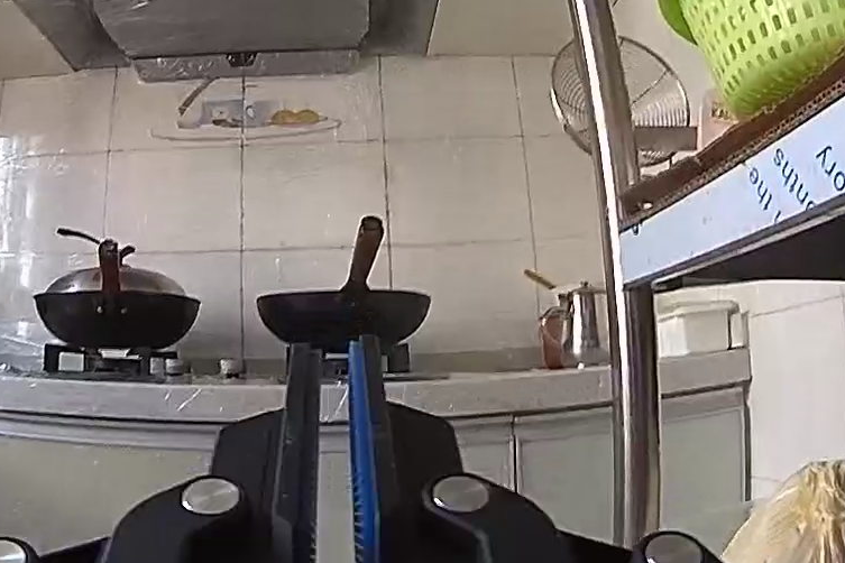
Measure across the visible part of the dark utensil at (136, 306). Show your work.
Real size ≈ 26.7 cm
Edges: (55, 280), (192, 324)
Size in pixels = √((192 - 55)² + (324 - 280)²) = 144 px
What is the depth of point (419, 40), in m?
1.612
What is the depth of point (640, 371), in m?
0.460
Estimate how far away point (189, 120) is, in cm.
164.4
